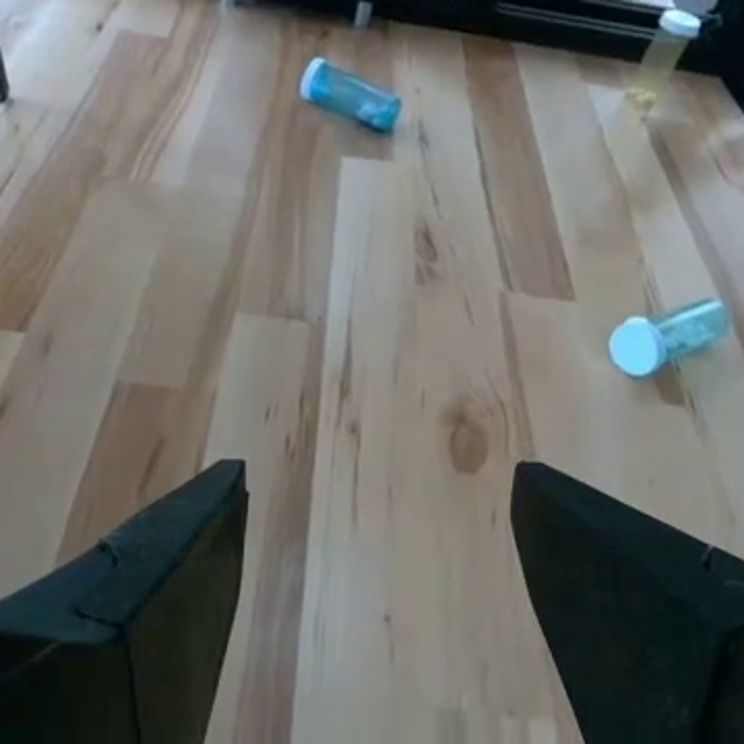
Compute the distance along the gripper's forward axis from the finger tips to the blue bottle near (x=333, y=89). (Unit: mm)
370 millimeters ahead.

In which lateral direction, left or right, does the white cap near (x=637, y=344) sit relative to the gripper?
right

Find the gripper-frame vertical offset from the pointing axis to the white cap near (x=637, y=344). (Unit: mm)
Move 38 millimeters down.

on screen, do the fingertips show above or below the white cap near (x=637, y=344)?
In the picture, the fingertips are below the white cap near (x=637, y=344).

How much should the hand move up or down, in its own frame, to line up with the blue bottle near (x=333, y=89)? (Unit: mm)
Go 83 millimeters up.

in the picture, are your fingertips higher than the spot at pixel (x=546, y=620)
Yes.

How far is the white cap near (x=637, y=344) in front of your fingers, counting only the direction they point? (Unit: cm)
Approximately 20.9 centimeters.

